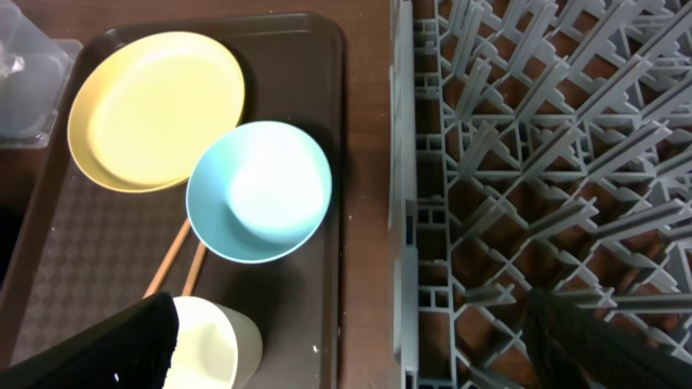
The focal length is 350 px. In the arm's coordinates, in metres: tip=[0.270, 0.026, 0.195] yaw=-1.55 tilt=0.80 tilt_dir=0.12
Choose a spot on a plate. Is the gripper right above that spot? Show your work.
Plate: pixel (157, 108)
Going straight down, the gripper lands at: (369, 326)
Offset right in the picture ≈ -0.219 m
Offset up in the picture ≈ 0.214 m
Picture right, in the arm's axes = (cos(yaw), sin(yaw)) = (cos(-1.55), sin(-1.55)) = (0.021, -1.000)
Picture up, in the arm's axes = (-sin(yaw), cos(yaw)) = (1.000, 0.021)
Move = offset right × picture right + offset up × picture up = -0.219 × (0.021, -1.000) + 0.214 × (1.000, 0.021) = (0.209, 0.223) m
New position = tip + move = (0.270, 0.026) + (0.209, 0.223) = (0.479, 0.249) m
Length of the move = √(0.209² + 0.223²) = 0.306 m
Lined up (within 0.02 m)? 0.306 ≥ 0.02, so no
